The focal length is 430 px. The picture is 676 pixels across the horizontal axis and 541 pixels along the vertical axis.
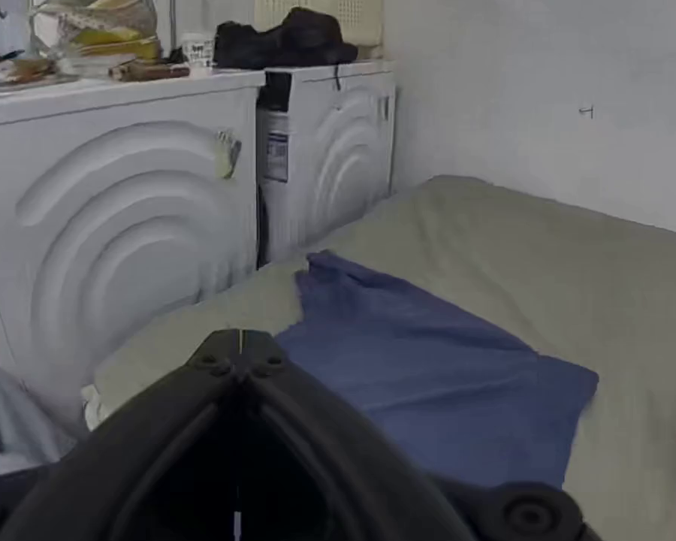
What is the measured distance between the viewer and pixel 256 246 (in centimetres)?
89.2

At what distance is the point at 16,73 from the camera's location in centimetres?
56.2

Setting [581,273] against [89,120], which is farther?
[581,273]

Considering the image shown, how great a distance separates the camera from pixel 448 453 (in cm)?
45.7

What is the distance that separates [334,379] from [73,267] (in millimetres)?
397

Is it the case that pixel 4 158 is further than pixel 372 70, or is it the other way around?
pixel 372 70

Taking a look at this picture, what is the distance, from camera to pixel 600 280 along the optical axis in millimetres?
776

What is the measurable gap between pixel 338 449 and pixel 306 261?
70.8cm

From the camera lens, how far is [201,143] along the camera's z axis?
2.166 feet

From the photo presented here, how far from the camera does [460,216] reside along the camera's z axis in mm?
1053

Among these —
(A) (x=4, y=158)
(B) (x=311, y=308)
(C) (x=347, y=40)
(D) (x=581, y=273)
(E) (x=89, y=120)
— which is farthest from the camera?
(C) (x=347, y=40)

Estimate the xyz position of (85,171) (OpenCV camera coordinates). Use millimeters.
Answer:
(-344, -124, 501)

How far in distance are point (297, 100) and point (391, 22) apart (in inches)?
28.60

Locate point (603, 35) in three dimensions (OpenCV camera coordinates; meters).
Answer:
(0.808, -0.591, 0.969)

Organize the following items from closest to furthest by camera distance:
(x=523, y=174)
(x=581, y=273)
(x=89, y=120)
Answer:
(x=89, y=120), (x=581, y=273), (x=523, y=174)

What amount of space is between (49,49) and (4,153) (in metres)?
0.43

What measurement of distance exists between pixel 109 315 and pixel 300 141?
1.749 feet

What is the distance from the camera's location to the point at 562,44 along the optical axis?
3.437ft

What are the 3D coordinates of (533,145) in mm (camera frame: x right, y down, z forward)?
(624, -348, 1225)

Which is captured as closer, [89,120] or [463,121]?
[89,120]

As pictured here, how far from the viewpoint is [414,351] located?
60.1cm

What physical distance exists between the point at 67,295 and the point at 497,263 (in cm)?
76.6

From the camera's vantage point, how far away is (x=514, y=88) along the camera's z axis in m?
1.19
